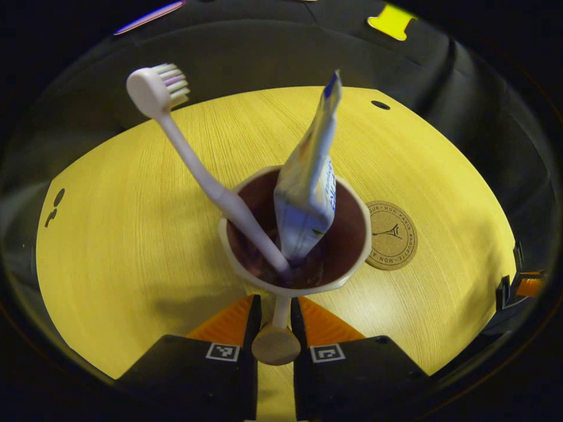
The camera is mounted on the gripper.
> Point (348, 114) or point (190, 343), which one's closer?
point (190, 343)
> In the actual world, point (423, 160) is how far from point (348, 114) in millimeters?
175
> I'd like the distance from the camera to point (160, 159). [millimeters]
232
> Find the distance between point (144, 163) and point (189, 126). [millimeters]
110
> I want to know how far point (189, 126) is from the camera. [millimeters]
273
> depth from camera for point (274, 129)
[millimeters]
269
